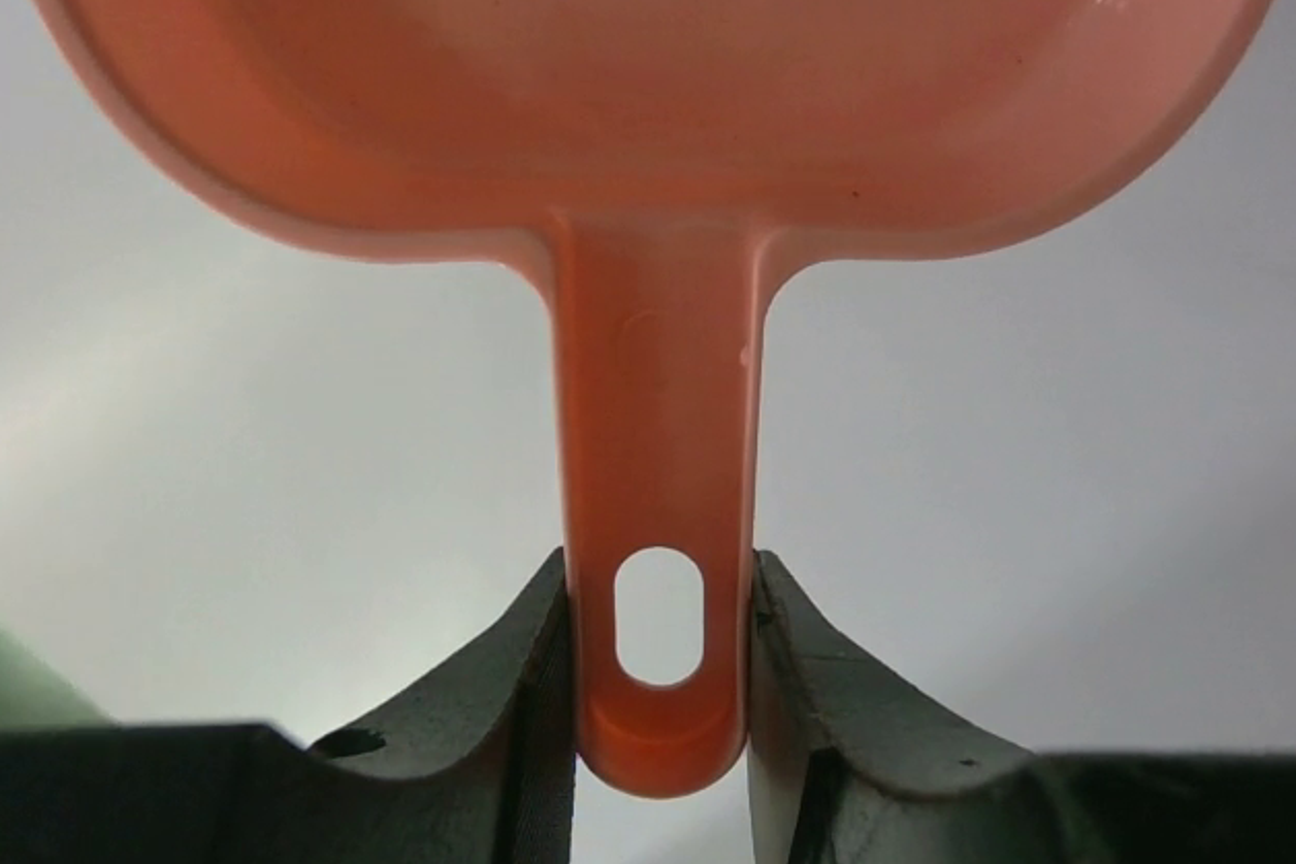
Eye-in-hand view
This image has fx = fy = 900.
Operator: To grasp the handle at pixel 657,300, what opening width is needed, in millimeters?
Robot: My estimate is 25 millimeters.
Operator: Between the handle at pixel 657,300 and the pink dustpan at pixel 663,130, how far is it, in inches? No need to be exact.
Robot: It comes to 1 inch.
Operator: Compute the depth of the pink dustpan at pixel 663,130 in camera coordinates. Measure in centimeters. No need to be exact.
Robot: Depth: 12 centimeters.
